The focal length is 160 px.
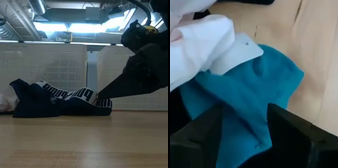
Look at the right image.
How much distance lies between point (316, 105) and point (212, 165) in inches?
4.85

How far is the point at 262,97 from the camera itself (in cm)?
13.5

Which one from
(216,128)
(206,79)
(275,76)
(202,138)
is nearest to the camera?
(202,138)

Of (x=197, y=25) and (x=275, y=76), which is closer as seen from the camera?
(x=197, y=25)

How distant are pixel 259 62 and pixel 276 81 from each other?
22 mm

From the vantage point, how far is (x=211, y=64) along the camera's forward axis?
0.123 meters

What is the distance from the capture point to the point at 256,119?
127 millimetres

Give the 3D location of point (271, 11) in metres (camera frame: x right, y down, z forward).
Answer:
(0.017, -0.070, 0.165)

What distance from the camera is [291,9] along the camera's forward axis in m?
0.170

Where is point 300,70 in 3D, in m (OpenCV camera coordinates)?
(0.040, -0.012, 0.155)

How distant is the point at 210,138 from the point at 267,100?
0.074m

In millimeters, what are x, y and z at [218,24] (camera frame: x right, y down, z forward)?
(-24, -40, 107)

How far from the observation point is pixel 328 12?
0.593 feet

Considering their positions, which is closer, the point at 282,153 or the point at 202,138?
the point at 202,138

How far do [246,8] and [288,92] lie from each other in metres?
0.088

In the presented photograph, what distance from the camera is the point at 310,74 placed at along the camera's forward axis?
0.170m

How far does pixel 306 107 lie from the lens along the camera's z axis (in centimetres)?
16.7

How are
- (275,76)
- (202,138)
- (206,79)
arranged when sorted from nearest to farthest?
(202,138) → (206,79) → (275,76)

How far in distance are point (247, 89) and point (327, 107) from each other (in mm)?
88

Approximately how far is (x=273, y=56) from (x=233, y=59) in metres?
0.039

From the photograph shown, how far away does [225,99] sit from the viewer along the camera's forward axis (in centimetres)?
11.7

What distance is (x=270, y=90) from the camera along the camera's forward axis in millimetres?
139

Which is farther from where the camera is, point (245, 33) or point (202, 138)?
point (245, 33)
